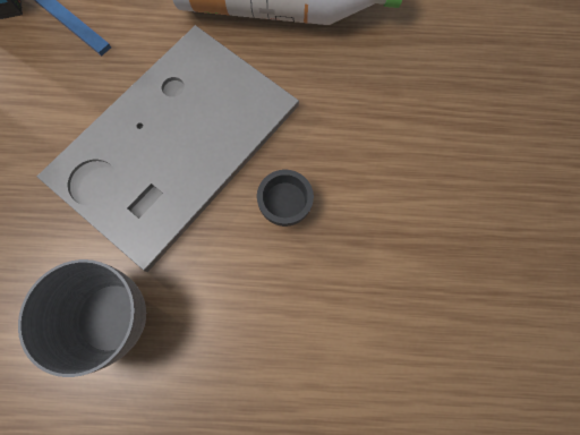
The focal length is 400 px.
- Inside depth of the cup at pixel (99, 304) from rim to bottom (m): 0.05 meters
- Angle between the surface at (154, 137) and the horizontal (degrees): 0°
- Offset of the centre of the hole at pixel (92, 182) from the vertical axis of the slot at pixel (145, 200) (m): 0.05 meters
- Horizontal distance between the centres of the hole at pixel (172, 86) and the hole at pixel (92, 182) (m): 0.11 meters
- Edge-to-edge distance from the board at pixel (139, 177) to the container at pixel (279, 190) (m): 0.03 meters
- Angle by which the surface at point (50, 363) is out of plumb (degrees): 4°
